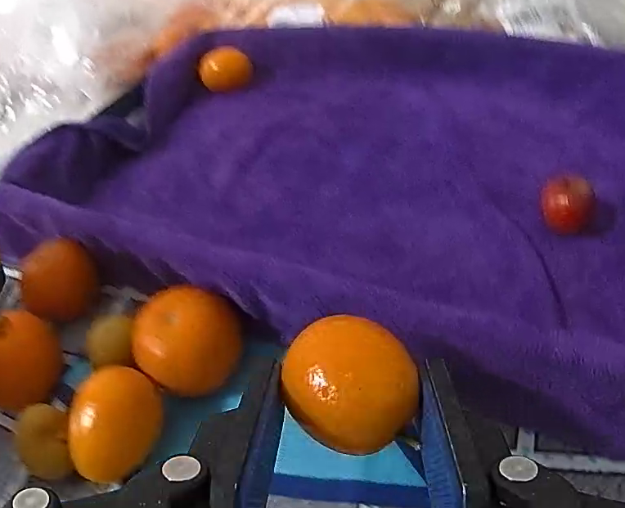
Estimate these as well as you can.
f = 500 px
Operator: At what distance from the camera does the small red fruit at pixel (x=567, y=204) appear (centimeters)?
Robot: 17.4
Operator: Distance of the spot at (x=231, y=267) relative to the rumpled purple towel at pixel (x=422, y=196) (centimeters)?
Robot: 9.5
Operator: For this image, determine the depth of the small orange at pixel (x=226, y=69). Give it in centimeters.
Robot: 32.4
Operator: How far apart are the blue card at pixel (x=340, y=466) and the small red fruit at pixel (x=567, y=204) in real space, point to point (centimeters)?
Robot: 12.5
Operator: I want to know how far the spot at (x=231, y=267) is from the camera. Give it in centimeters.
Robot: 16.6
